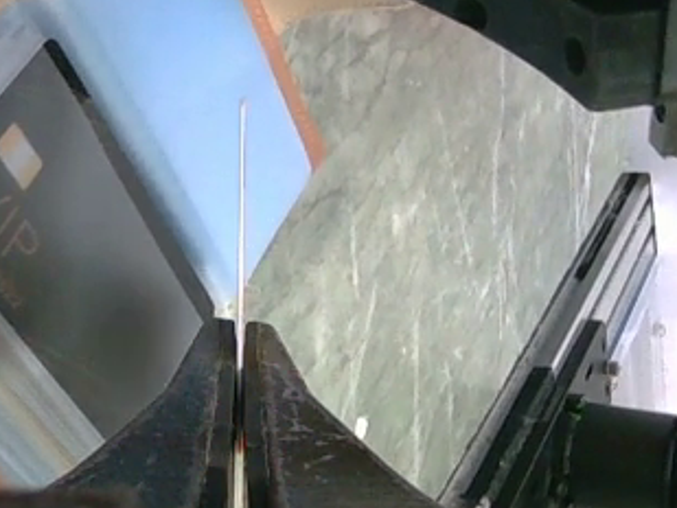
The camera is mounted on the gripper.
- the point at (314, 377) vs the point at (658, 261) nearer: The point at (314, 377).
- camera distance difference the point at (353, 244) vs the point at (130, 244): 0.122 meters.
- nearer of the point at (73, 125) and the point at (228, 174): The point at (73, 125).
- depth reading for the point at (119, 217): 0.188 meters.
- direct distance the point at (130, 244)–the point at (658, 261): 0.655 meters.
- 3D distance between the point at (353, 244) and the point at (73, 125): 0.153 meters.
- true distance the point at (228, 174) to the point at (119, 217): 0.047 meters.
